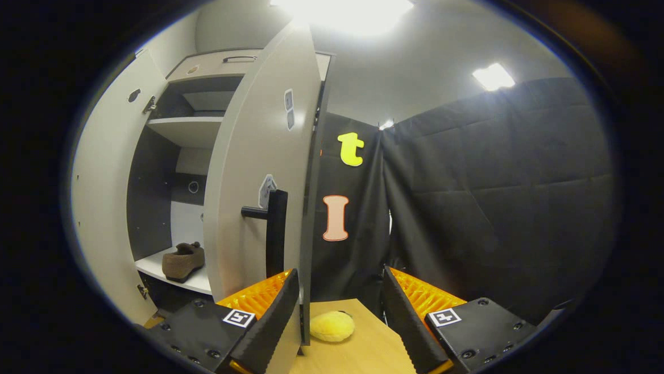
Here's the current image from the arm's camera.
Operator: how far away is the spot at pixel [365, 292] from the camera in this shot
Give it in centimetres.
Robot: 96 centimetres
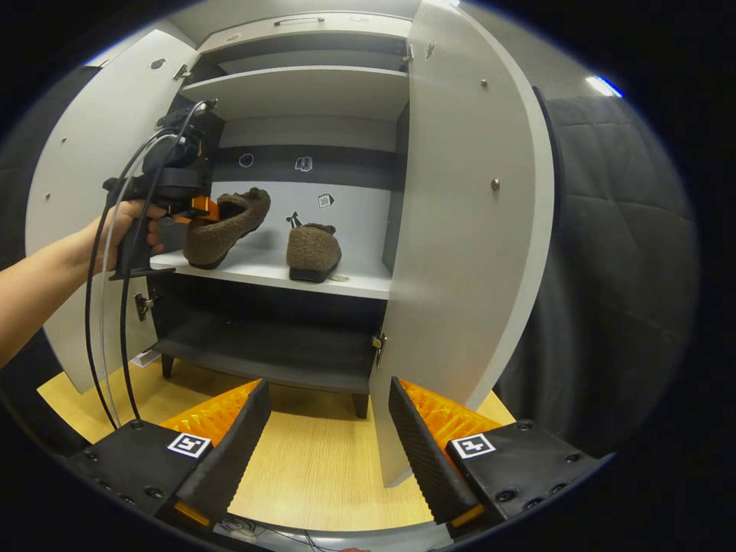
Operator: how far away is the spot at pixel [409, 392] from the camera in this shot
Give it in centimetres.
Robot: 13 centimetres
